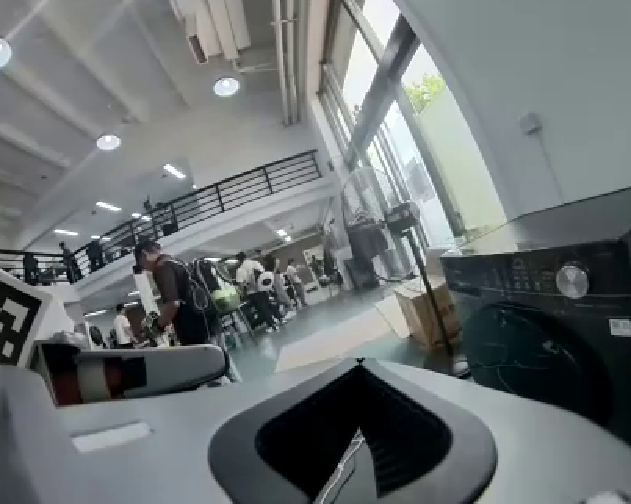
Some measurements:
By my estimate, the washing machine at (575,309) is 0.26 meters from the camera.
By my estimate, point (179,301) is 1.43 meters from the camera.
By my estimate, point (302,198) is 5.13 meters from the camera.
By my estimate, point (443,105) is 1.57 meters from the camera.
